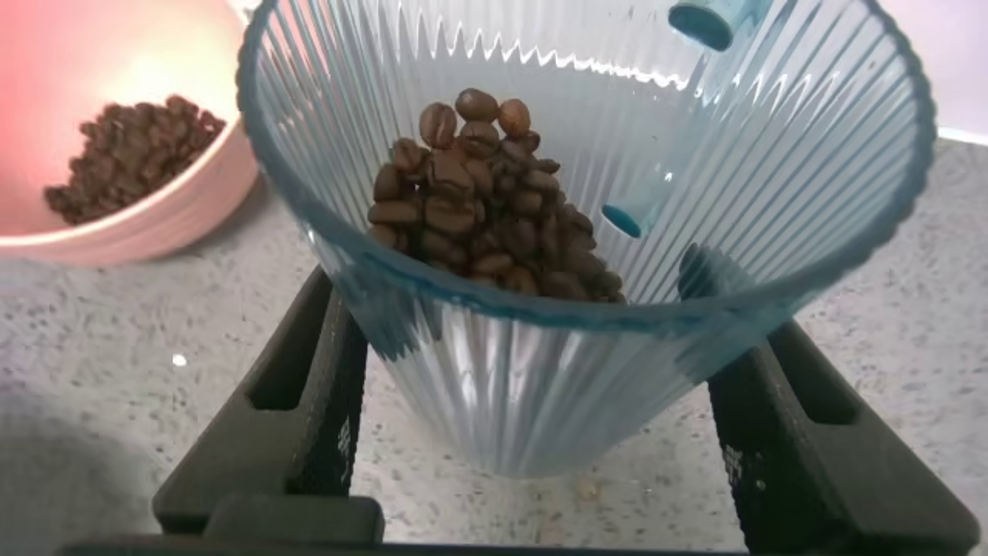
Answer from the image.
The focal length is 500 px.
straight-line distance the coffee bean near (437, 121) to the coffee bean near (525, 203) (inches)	1
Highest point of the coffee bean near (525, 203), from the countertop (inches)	5
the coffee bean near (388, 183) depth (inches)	4
